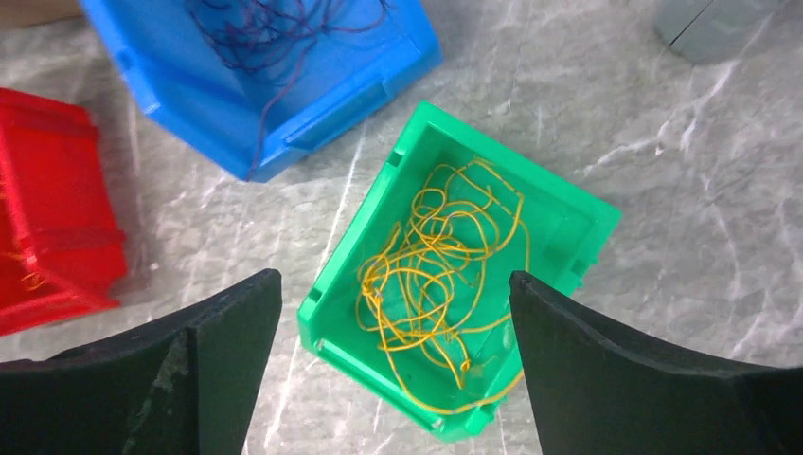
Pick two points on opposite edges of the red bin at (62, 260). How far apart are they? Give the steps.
Real size ≈ 16.9 cm
Edge pixels: (63, 103), (63, 318)
Size in the image = 318 − 103 = 215 px
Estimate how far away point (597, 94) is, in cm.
27.8
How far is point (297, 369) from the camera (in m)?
0.323
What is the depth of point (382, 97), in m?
0.270
